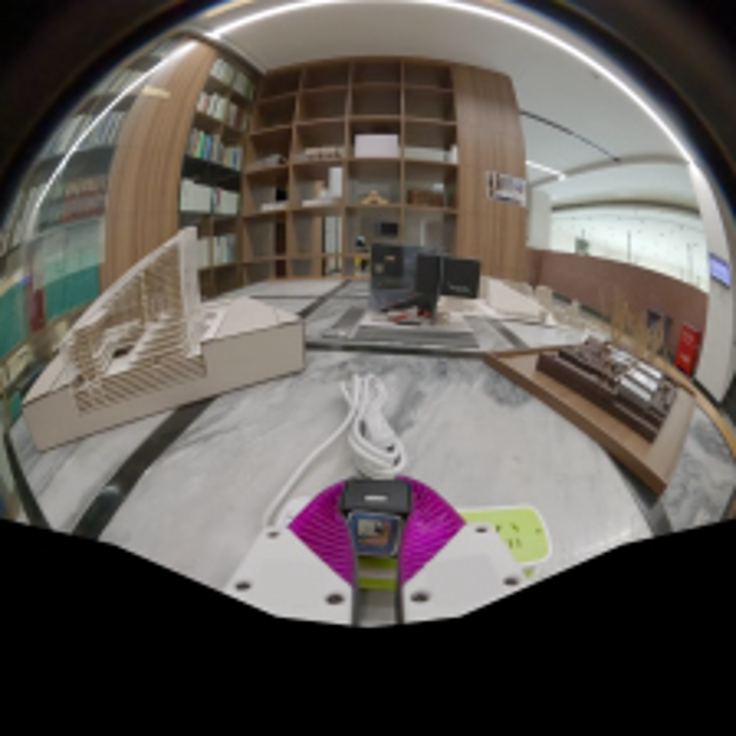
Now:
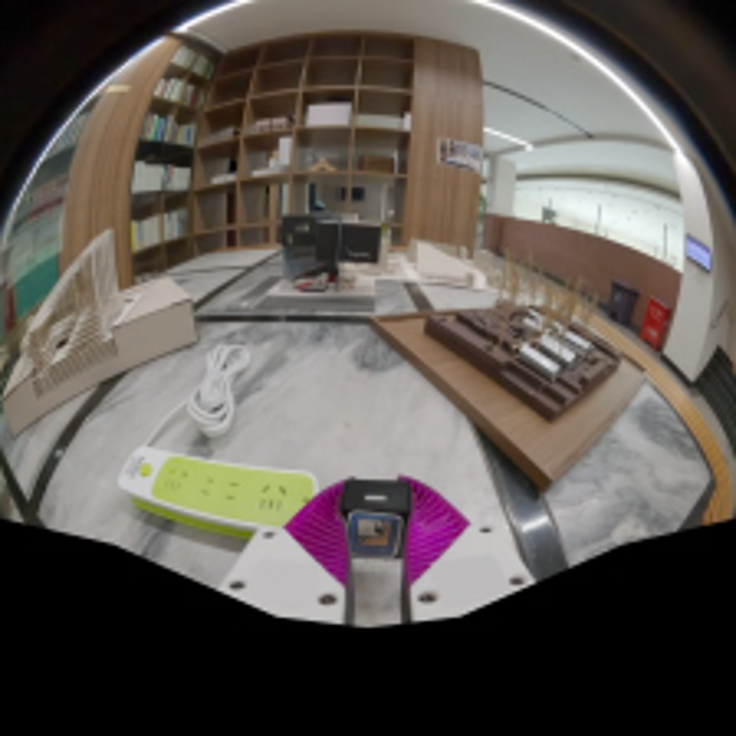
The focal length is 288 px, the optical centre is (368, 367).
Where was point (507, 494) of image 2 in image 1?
[641, 503]
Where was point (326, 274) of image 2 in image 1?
[416, 307]
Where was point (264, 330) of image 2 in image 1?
[378, 361]
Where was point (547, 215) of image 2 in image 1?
[580, 246]
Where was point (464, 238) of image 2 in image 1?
[515, 274]
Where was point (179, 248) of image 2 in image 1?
[228, 274]
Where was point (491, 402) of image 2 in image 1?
[611, 430]
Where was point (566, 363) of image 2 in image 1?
[652, 392]
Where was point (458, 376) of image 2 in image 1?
[580, 408]
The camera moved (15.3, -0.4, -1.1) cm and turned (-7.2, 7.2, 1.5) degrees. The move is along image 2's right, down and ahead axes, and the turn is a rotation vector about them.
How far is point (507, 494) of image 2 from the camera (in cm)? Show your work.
Same point in image 1: (641, 503)
Lens distortion: too large to triangulate
Estimated depth ≈ 23.6 cm
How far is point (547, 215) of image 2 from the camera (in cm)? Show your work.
Same point in image 1: (580, 246)
Lens distortion: too large to triangulate
Estimated depth ≈ 526.6 cm
